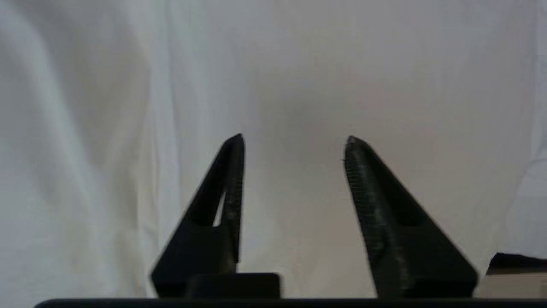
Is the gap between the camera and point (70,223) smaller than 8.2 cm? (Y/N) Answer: N.
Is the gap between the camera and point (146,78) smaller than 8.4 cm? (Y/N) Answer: N.
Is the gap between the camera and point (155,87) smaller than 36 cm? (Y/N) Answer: Y.
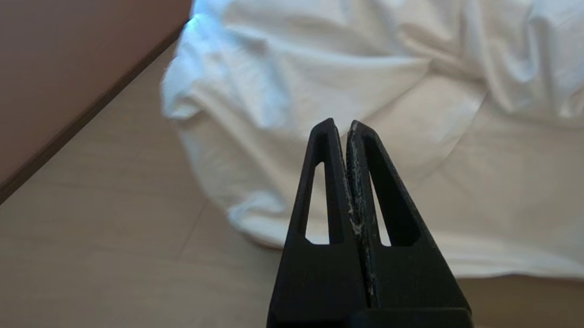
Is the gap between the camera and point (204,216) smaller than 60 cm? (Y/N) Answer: N.
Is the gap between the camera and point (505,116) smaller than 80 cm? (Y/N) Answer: Y.
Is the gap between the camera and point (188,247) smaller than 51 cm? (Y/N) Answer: N.
